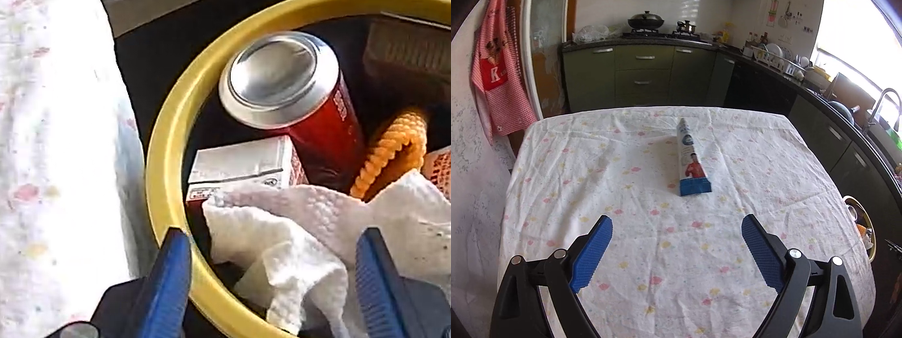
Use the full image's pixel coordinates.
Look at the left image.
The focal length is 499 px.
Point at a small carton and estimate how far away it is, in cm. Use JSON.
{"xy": [244, 169], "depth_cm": 24.5}
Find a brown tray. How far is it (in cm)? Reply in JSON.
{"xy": [419, 63], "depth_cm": 25.9}
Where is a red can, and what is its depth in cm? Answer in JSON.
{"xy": [293, 107], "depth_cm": 24.7}
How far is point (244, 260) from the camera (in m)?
0.214
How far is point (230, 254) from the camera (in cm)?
21.8
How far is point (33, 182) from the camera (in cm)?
18.4
